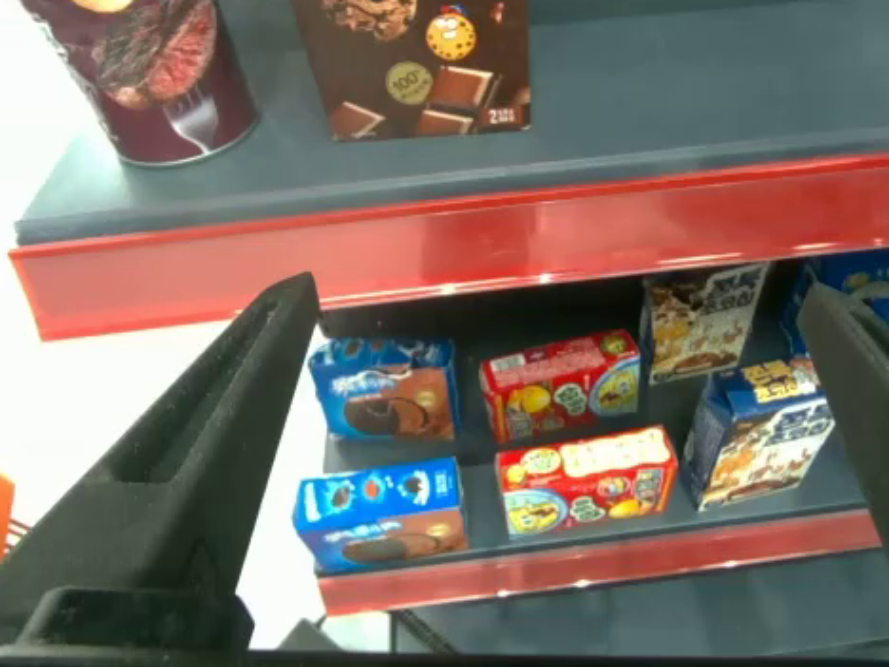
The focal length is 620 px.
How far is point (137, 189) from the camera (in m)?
0.253
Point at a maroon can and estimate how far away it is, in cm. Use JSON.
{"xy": [145, 67], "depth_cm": 23.2}
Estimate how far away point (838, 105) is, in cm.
27.5
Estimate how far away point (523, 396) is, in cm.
58.1
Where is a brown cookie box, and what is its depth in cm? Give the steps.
Pixel: (411, 59)
Endpoints: (310, 63), (529, 63)
Span in the image = 529 − 310 = 219 px
Actual span ≈ 8.7 cm
Distance from the camera = focal length × actual span ÷ span in the image = 620 × 8.7 ÷ 219 = 24.6 cm
